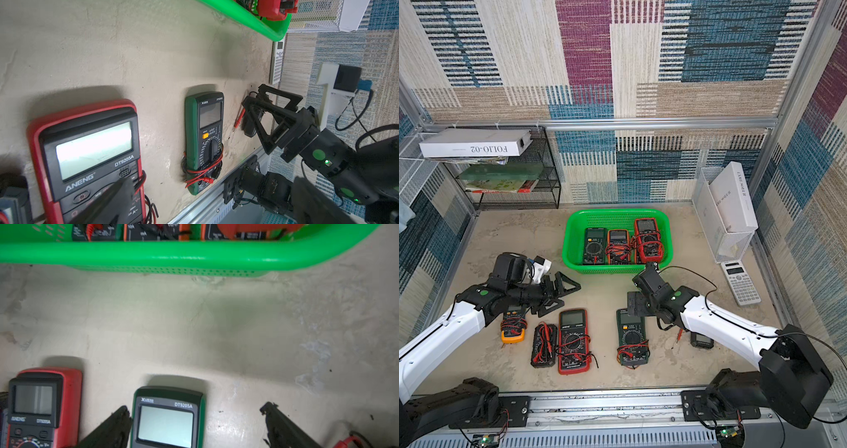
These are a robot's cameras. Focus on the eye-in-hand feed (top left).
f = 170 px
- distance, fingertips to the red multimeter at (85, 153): 129 millimeters.
